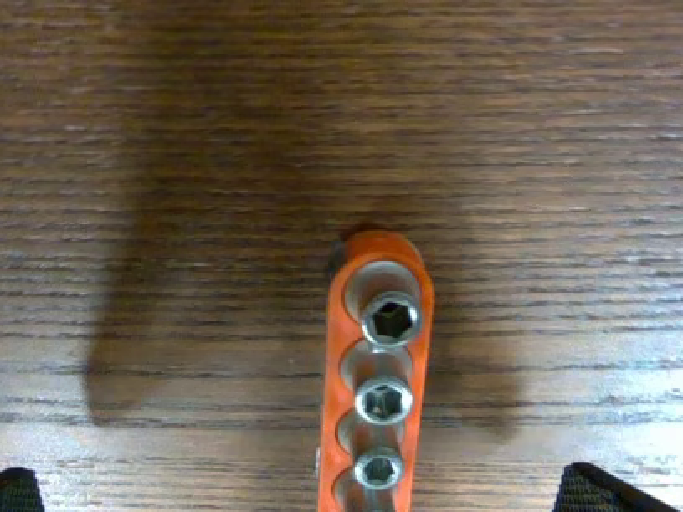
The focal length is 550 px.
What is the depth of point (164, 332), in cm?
9.9
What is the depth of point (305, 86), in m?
0.082
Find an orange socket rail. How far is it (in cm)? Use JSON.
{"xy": [380, 300], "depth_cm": 7.3}
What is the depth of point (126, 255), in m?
0.093
